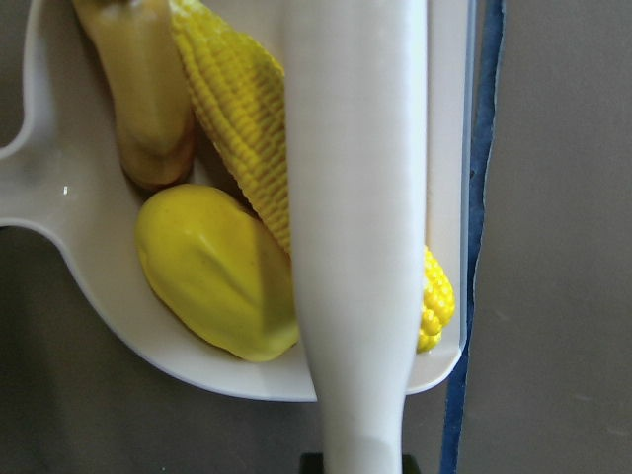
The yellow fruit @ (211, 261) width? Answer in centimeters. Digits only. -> 5.6
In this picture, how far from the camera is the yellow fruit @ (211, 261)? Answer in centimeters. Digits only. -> 18.9
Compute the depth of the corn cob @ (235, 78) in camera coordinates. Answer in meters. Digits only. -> 0.174
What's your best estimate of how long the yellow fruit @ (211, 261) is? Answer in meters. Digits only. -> 0.092
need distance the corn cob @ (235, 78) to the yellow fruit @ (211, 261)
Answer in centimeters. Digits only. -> 7.3
